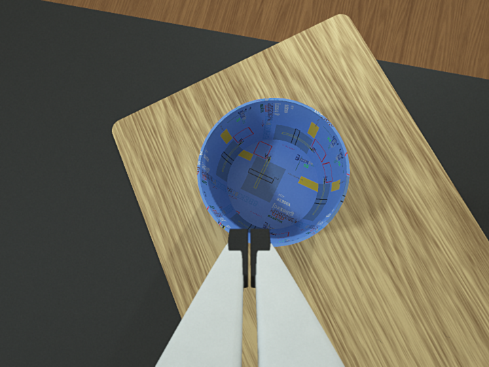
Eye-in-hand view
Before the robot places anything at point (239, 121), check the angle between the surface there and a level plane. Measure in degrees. 87
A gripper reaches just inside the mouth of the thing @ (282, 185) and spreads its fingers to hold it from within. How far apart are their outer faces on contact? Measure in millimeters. 141
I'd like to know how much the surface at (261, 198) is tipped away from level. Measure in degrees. 0
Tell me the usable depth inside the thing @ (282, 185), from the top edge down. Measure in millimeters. 87
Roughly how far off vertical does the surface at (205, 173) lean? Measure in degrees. 2
